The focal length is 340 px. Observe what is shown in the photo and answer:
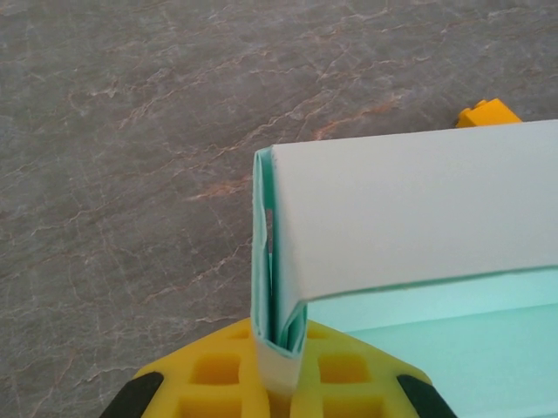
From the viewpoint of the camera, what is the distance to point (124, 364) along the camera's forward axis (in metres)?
0.19

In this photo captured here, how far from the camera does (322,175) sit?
6.4cm

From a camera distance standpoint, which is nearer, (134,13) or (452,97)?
(452,97)

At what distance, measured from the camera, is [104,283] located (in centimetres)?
20.5

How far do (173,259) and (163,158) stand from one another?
0.248ft

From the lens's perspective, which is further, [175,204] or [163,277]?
[175,204]

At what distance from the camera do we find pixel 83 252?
0.696 feet

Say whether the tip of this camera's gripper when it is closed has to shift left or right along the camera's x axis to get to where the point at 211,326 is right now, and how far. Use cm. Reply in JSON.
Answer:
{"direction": "left", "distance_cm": 3.7}

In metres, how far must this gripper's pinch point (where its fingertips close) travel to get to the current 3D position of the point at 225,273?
0.12

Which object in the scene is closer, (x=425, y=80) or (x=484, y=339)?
(x=484, y=339)

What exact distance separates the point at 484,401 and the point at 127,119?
0.27 meters

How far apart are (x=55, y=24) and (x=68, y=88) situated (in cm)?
7.8

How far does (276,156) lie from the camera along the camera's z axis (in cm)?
6.8

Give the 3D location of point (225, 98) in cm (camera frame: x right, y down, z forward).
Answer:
(-3.8, -8.6, 26.4)

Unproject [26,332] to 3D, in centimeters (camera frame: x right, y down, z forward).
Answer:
(-14.1, 7.0, 19.3)

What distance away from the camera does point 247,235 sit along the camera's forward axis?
21.8 centimetres

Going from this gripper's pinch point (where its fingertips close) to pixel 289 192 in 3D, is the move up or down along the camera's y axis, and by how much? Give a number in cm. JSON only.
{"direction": "up", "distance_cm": 3.8}

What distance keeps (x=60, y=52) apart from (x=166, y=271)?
215 millimetres

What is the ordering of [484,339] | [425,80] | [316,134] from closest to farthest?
[484,339], [316,134], [425,80]

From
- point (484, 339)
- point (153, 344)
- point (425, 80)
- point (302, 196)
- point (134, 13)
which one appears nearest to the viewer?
point (302, 196)

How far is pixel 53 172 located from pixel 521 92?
0.36 m

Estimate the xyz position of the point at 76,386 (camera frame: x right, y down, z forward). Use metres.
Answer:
(-0.106, 0.095, 0.182)

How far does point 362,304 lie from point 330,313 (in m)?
0.01

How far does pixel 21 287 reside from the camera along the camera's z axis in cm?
20.3

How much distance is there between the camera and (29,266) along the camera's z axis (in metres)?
0.21

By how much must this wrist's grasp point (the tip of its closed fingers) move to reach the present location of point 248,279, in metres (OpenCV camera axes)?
(-0.017, 0.008, 0.113)

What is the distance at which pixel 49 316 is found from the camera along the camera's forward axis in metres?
0.20
